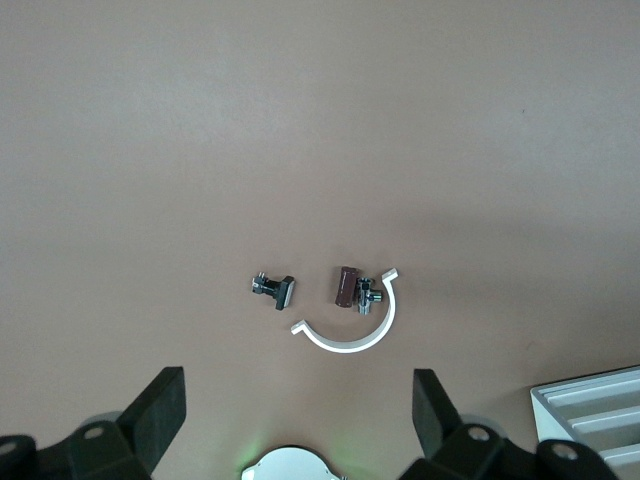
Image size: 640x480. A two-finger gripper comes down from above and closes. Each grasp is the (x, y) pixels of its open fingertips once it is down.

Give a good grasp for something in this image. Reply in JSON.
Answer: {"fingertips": [[363, 329], [372, 348]]}

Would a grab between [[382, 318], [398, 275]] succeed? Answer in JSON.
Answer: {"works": false, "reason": "misses"}

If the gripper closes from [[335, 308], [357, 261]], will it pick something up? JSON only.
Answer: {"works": true}

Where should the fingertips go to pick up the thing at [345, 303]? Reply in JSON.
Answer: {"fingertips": [[352, 314], [356, 264]]}

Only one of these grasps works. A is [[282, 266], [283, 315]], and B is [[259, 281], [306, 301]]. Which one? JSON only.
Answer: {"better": "A", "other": "slips"}

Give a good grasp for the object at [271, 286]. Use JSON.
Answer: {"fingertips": [[274, 274], [274, 308]]}

